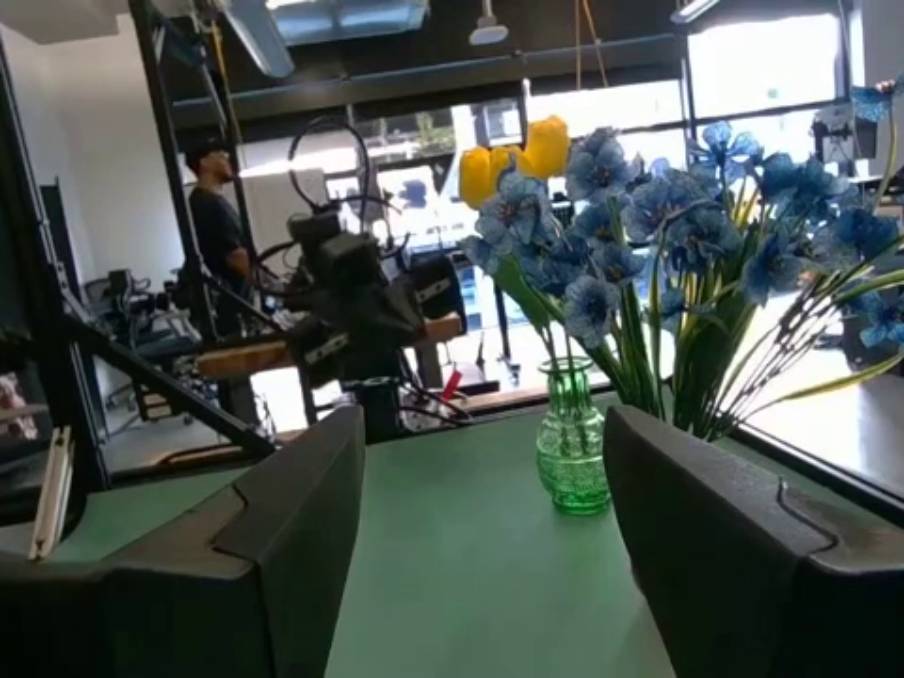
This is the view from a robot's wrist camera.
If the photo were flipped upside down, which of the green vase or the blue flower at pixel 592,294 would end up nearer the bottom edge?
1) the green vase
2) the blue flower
2
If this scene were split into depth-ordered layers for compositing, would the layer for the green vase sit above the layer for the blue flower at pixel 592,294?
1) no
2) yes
1
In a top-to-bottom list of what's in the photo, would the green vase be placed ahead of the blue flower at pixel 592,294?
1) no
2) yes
1
